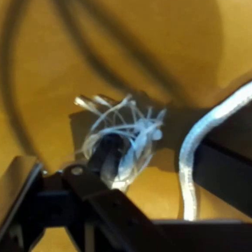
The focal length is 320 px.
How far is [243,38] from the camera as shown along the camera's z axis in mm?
123

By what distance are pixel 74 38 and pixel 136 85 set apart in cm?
3.2

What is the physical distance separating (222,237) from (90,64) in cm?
8.1

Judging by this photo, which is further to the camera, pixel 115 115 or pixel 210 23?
pixel 115 115

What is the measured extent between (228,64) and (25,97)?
3.50 inches

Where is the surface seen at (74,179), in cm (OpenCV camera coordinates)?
(-1.9, 1.9, 11.6)

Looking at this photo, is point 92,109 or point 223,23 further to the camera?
point 92,109

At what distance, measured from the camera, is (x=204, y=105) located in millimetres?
139

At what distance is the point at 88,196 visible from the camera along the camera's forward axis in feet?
0.334

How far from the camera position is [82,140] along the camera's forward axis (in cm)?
15.2

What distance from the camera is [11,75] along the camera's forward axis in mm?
140

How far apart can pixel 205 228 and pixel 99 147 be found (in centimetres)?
6.1

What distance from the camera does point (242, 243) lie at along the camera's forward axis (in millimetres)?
90

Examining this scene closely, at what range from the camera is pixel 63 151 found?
0.157 meters

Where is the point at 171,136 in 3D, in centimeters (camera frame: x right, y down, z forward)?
(2.0, 0.5, 14.7)

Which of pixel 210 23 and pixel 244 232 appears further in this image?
pixel 210 23

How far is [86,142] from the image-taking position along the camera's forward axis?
0.152 meters
